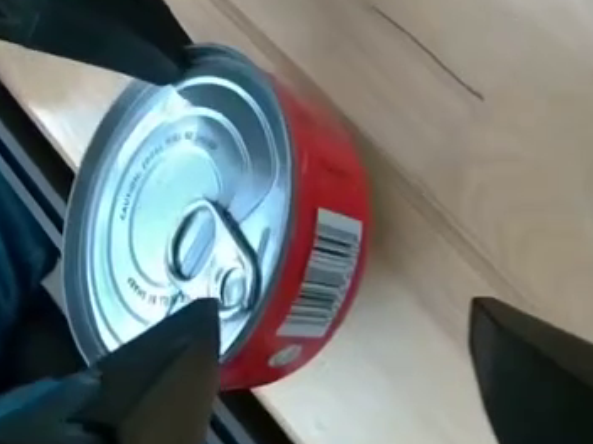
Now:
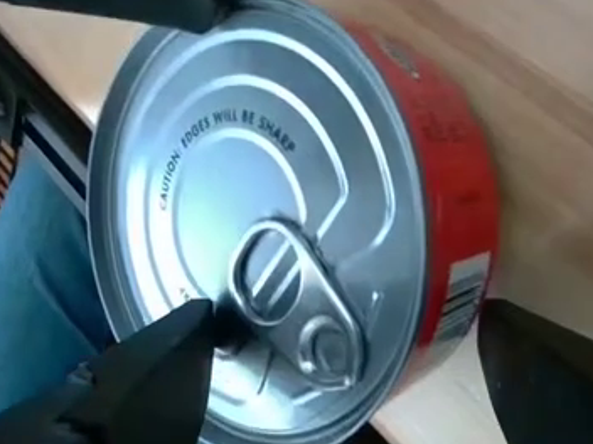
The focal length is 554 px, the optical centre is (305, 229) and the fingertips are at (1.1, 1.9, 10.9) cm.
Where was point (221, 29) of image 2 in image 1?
[181, 80]
